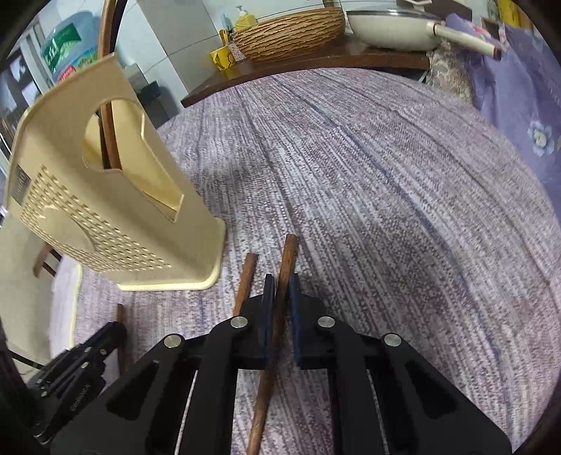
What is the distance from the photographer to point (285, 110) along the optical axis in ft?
0.876

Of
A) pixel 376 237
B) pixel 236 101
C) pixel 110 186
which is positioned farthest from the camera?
pixel 236 101

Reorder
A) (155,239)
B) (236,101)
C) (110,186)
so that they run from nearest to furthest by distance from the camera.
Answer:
(110,186), (155,239), (236,101)

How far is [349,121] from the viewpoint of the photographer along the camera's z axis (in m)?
0.210

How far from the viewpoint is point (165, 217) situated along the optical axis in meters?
0.107

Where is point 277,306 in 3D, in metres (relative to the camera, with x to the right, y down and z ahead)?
(-0.002, 0.047, 0.119)

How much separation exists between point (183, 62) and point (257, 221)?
823 mm

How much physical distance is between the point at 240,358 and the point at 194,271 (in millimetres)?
84

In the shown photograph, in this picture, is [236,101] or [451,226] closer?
[451,226]

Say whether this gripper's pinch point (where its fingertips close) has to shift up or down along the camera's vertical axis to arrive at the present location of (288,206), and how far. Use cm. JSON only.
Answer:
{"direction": "up", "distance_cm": 5.1}

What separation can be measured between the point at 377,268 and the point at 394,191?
64 mm

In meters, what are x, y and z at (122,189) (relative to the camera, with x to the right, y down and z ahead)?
(-0.072, -0.017, 0.078)

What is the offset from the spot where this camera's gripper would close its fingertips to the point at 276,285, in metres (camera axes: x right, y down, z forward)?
(-0.004, 0.000, 0.002)

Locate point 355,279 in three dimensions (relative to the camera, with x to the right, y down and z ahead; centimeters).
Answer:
(4.4, 3.2, 11.9)

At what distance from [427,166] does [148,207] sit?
0.202m

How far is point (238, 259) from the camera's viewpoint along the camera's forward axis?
0.496 ft

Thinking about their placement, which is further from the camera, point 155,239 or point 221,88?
point 221,88

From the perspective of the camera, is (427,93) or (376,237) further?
(427,93)

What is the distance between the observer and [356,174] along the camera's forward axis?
165 mm

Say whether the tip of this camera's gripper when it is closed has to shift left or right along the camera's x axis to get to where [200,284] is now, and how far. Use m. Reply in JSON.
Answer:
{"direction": "left", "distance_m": 0.059}

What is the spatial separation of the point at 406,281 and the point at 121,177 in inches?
6.25

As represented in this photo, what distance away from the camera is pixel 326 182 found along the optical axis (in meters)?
0.170

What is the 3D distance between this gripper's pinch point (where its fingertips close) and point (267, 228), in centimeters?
4.7

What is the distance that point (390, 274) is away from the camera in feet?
0.373

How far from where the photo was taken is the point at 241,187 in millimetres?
196

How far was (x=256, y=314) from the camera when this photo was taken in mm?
87

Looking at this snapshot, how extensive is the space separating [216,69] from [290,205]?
3.062 feet
